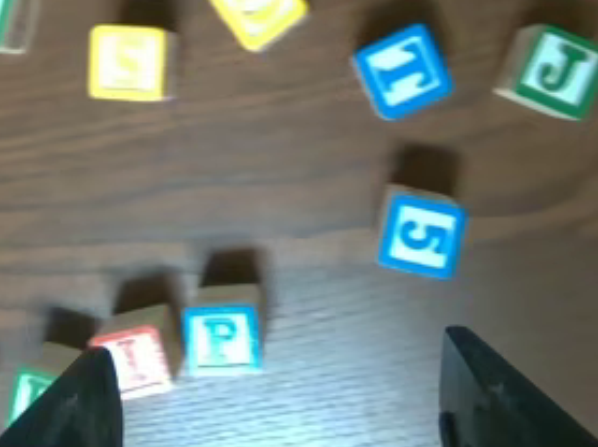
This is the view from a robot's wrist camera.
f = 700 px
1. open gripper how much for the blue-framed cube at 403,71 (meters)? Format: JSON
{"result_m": 0.032}
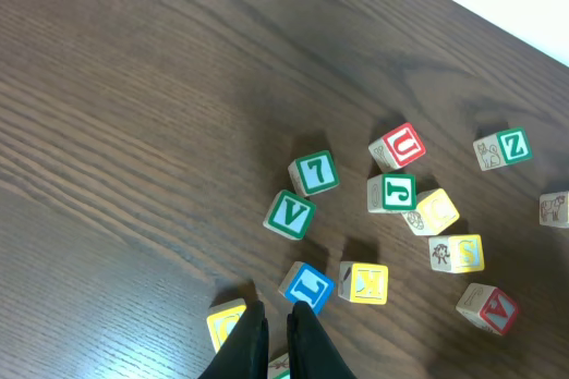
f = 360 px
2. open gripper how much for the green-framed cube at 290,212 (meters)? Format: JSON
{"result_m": 0.032}
